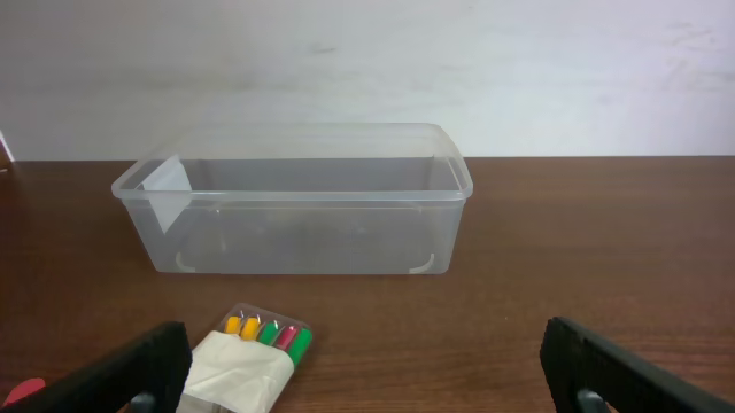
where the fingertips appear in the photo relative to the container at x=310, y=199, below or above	below
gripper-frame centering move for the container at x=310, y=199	1.9 inches to the left, 2.4 inches down
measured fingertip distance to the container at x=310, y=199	9.0 inches
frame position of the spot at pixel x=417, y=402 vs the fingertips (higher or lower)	lower
